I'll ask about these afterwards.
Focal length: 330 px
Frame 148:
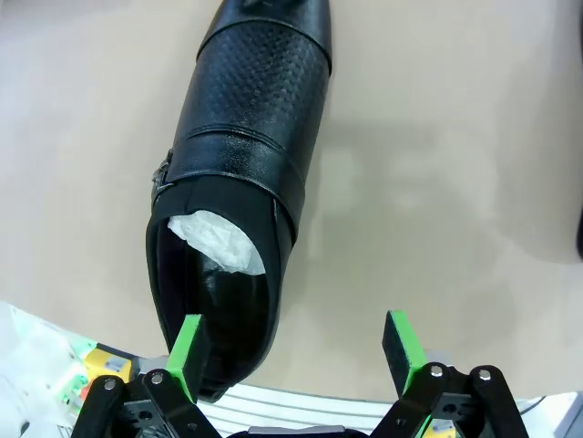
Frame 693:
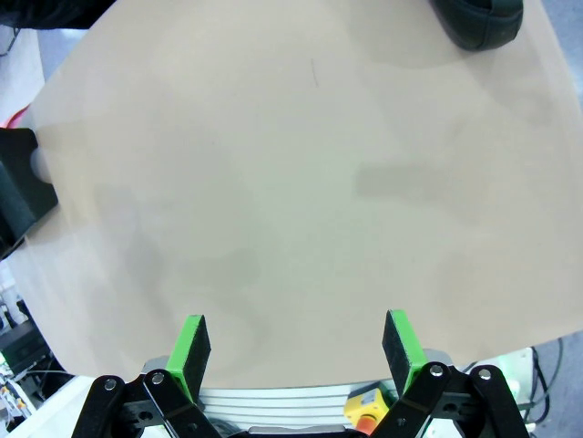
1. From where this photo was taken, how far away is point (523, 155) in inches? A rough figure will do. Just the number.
10
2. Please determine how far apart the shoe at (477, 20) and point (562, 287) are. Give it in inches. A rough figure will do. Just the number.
11
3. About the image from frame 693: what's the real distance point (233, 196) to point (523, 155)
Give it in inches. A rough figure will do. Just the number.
12
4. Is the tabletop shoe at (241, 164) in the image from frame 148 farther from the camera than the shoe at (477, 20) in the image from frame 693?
No.
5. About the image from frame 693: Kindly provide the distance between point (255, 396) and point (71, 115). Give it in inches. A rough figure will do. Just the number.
26
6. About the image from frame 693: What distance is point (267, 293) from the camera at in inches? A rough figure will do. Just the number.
15
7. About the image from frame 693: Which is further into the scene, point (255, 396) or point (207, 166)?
point (255, 396)
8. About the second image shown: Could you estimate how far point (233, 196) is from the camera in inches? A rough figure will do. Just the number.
14
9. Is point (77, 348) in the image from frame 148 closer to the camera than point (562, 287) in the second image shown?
No.
